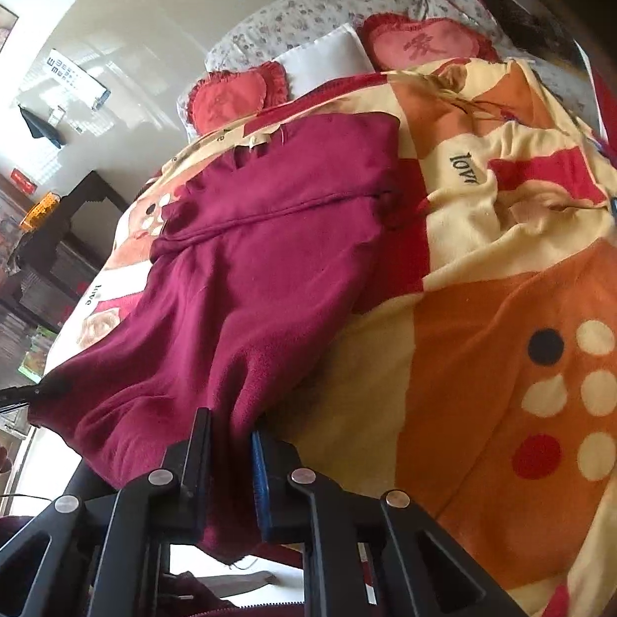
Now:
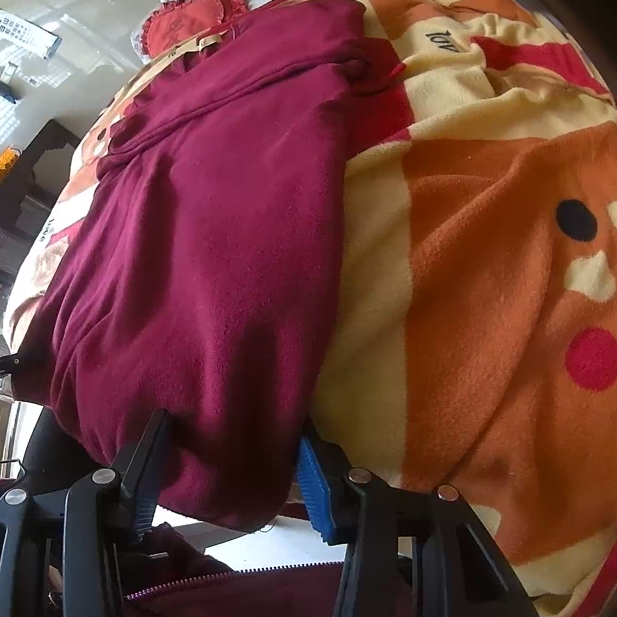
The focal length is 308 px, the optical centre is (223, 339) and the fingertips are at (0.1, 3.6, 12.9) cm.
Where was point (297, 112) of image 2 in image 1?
[338, 247]
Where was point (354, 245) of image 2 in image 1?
[367, 379]
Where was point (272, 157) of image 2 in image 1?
[314, 289]
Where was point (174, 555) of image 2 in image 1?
[197, 599]
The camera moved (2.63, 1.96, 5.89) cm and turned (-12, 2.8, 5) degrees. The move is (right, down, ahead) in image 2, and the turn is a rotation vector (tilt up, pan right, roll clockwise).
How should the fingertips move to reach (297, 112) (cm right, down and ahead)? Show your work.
Match in image 1: (338, 247)
Lens distortion: too large to triangulate
Depth ≈ 16.1 cm
Right of the camera ≈ 5.0 cm
Down from the camera ≈ -15.3 cm
From the fingertips = (right, down, depth) − fingertips = (5.0, -15.3, 16.1) − (0.1, 3.6, 12.9) = (4.9, -18.9, 3.2) cm
If I closed now, would that point be between the fingertips? no
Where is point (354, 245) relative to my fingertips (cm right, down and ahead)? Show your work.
Match in image 1: (367, 379)
Lens distortion: too large to triangulate
Depth ≈ 11.2 cm
Right of the camera ≈ 5.3 cm
Down from the camera ≈ -3.8 cm
From the fingertips = (right, down, depth) − fingertips = (5.3, -3.8, 11.2) − (0.1, 3.6, 12.9) = (5.2, -7.4, -1.7) cm
If I closed now, would that point be between the fingertips? no
